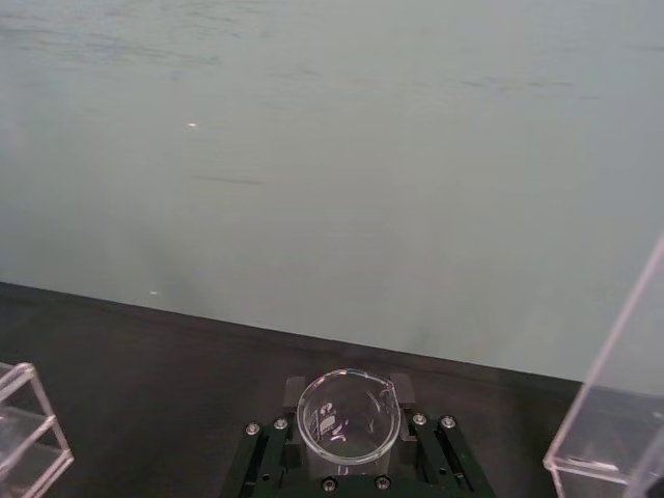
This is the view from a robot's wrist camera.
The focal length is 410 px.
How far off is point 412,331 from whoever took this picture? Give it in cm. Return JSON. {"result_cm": 79}
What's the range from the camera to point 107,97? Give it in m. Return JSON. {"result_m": 0.65}
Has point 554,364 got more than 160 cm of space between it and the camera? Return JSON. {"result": false}
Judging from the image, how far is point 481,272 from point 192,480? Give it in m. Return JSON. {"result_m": 0.57}
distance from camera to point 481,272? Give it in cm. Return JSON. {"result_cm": 68}
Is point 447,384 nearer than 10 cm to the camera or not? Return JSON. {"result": false}
